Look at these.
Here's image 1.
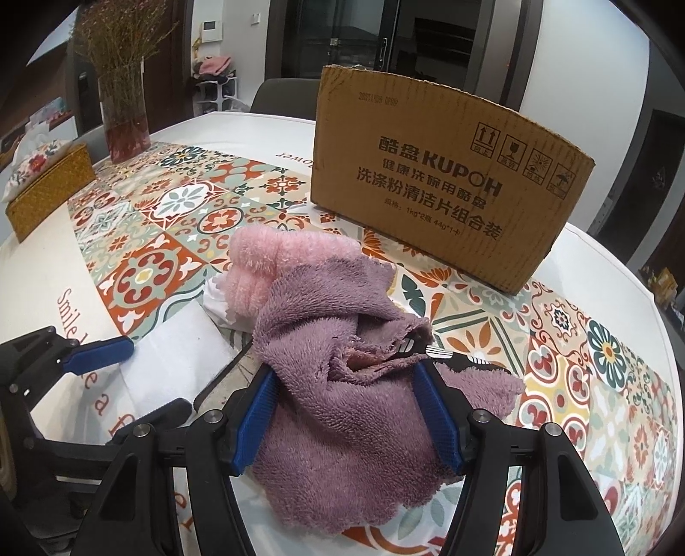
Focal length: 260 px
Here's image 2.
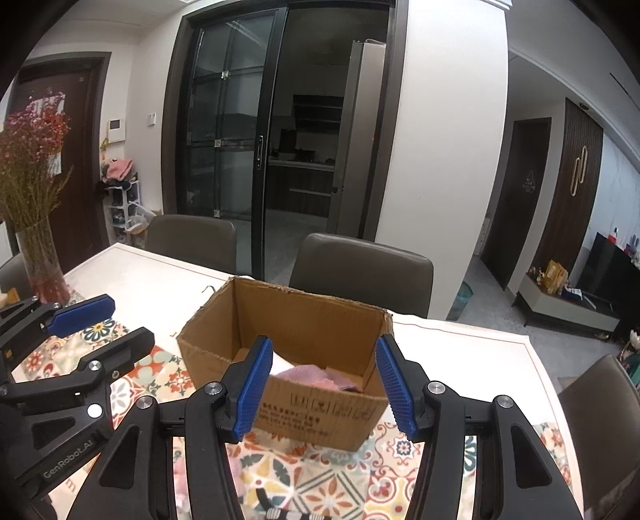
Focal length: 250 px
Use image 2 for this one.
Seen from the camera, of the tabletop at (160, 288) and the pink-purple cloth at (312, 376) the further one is the tabletop.
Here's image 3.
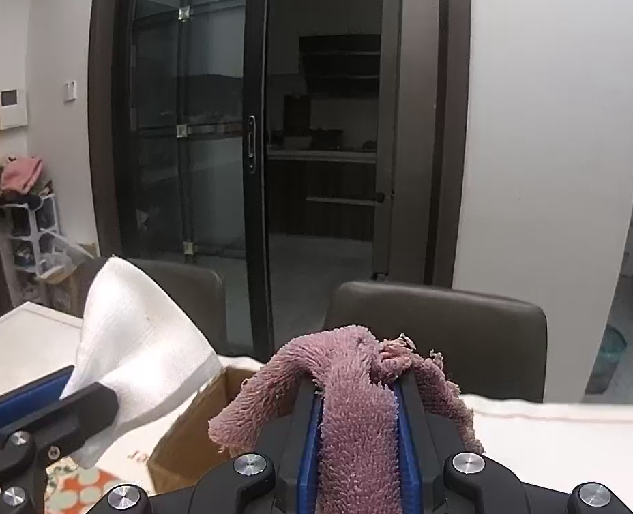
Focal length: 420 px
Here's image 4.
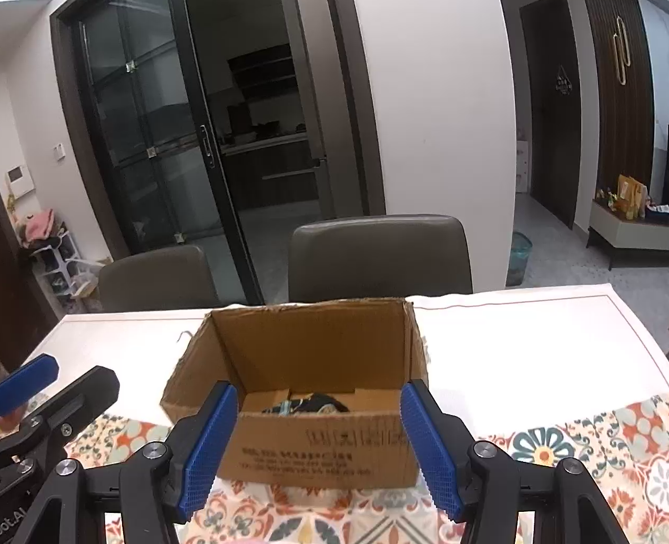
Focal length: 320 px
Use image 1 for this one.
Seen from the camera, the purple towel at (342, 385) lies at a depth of nine centimetres.
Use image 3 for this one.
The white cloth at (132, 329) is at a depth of seventeen centimetres.
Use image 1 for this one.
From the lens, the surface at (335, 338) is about eleven centimetres away.
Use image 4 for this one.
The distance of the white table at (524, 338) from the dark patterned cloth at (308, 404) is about thirty-five centimetres.
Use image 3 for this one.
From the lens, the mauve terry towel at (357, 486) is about nine centimetres away.
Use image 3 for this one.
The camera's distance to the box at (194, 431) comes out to thirty-three centimetres.
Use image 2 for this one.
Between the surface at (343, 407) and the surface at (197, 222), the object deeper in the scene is the surface at (197, 222).
